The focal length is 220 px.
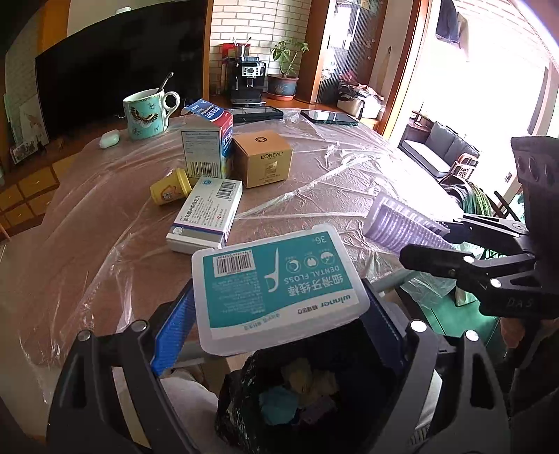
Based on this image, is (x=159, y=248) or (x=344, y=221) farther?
(x=344, y=221)

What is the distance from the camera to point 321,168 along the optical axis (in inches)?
11.67

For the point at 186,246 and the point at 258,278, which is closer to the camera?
the point at 258,278

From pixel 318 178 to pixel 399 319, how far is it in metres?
0.228

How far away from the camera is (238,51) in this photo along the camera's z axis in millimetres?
1111

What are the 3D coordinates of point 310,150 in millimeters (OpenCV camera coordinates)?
(53, -123, 329)

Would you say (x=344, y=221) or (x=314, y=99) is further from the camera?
(x=314, y=99)

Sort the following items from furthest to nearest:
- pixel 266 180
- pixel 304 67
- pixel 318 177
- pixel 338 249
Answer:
pixel 304 67, pixel 318 177, pixel 266 180, pixel 338 249

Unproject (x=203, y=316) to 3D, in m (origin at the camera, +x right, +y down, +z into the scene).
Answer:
(-0.032, 0.038, 0.081)

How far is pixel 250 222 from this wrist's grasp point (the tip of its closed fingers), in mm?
91

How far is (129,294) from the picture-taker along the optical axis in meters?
0.138

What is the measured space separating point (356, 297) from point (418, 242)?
0.247 ft

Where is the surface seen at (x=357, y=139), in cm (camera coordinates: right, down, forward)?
(16.9, -18.6, 40.8)

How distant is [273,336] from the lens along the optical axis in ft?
0.253

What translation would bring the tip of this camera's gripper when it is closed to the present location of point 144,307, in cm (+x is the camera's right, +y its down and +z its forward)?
(-10.4, 2.8, 0.4)

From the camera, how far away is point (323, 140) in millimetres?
364

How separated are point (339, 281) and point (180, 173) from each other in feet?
0.593

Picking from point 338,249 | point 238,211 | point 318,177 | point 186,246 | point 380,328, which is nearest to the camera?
point 380,328

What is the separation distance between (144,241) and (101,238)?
5.7cm

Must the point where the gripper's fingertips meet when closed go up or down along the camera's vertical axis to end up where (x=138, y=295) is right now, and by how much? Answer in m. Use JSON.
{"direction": "down", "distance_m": 0.021}

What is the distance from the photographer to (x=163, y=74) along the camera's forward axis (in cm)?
93.4

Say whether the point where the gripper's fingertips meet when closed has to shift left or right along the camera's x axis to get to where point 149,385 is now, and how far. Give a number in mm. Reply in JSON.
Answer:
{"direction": "left", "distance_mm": 37}

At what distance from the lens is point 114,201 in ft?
0.660

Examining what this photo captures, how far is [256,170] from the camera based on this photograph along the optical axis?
226 mm

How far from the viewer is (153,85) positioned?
96.2cm

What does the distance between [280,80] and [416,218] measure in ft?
5.251

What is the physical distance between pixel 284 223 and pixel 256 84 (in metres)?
1.335
